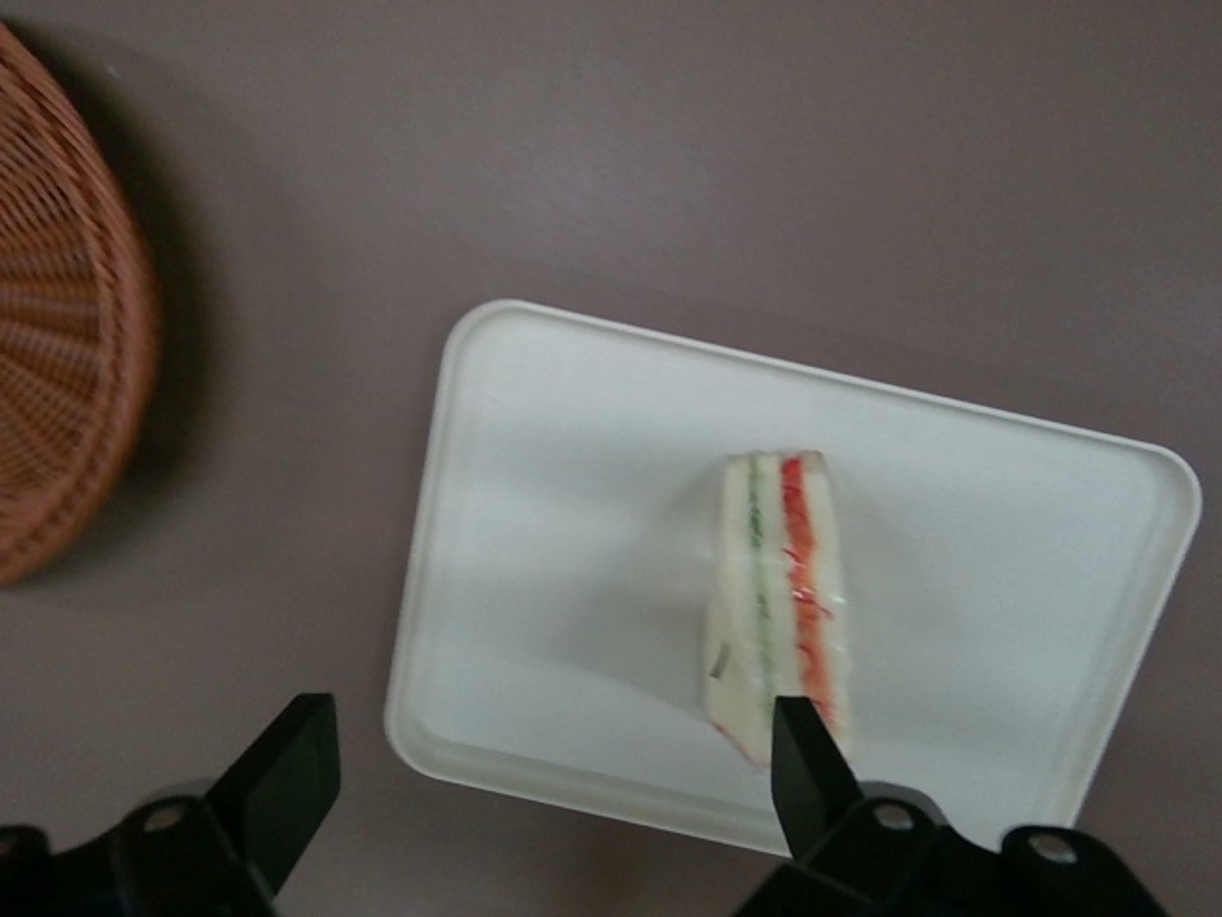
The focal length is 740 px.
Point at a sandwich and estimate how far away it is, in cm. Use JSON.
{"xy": [772, 589], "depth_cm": 34.8}
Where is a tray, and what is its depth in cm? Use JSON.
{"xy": [554, 516], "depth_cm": 38.3}
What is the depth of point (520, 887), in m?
0.433
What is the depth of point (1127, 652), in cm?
38.0
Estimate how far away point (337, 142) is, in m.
0.352
